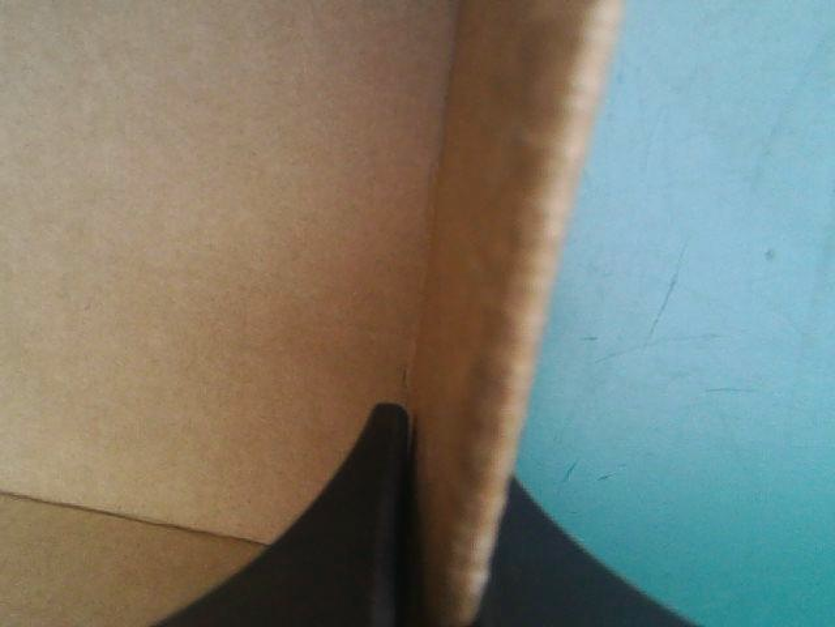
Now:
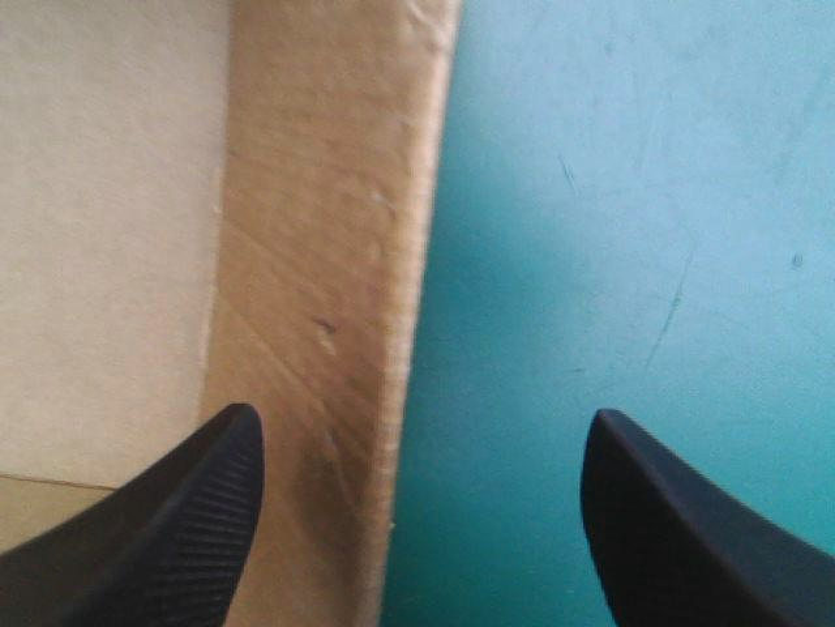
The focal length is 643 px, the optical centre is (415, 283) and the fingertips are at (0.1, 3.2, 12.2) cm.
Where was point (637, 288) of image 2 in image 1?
[642, 271]
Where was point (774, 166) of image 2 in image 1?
[750, 177]
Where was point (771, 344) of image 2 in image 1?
[748, 323]
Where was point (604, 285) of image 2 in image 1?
[615, 267]
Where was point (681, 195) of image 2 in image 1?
[678, 197]
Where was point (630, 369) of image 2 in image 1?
[634, 339]
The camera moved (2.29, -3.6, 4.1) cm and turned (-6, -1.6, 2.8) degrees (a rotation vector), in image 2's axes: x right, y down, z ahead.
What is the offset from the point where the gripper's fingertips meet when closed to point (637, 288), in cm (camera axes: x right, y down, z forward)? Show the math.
In image 1: (642, 271)
Lens distortion: small
Without the rotation = (642, 271) rotated by (6, 1.6, -2.8) degrees = (662, 191)
Parallax in y = 191 − 288 = -97 px
Pixels from centre = 191 − 283 = -92 px
Depth = (focal length × move down − pixels from centre × move ahead) ÷ parallax = (643 × (-3.6) − (-92) × 4.1) ÷ (-97) = (-2314.8 − (-377.2)) ÷ (-97) = -1937.6 ÷ (-97) = 20.0 cm
Right of the camera = (x − centre x) × depth ÷ focal length = (637 − 415) × 20.0 ÷ 643 = 6.9 cm
Down from the camera = (y − centre y) × depth ÷ focal length = (288 − 283) × 20.0 ÷ 643 = 0.2 cm
From the fingertips = (right, down, depth) − fingertips = (6.9, 0.2, 20.0) − (0.1, 3.2, 12.2) = (6.8, -3.0, 7.8) cm
Between the fingers? no
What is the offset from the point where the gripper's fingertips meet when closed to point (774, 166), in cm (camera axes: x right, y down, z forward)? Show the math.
In image 1: (750, 177)
Lens distortion: small
Without the rotation = (750, 177) rotated by (6, 1.6, -2.8) degrees = (774, 87)
Parallax in y = 87 − 166 = -79 px
Pixels from centre = 87 − 283 = -196 px
Depth = (focal length × move down − pixels from centre × move ahead) ÷ parallax = (643 × (-3.6) − (-196) × 4.1) ÷ (-79) = (-2314.8 − (-803.6)) ÷ (-79) = -1511.2 ÷ (-79) = 19.1 cm
Right of the camera ≈ 10.5 cm
Down from the camera ≈ -3.4 cm
From the fingertips = (right, down, depth) − fingertips = (10.5, -3.4, 19.1) − (0.1, 3.2, 12.2) = (10.4, -6.6, 6.9) cm
Between the fingers? no
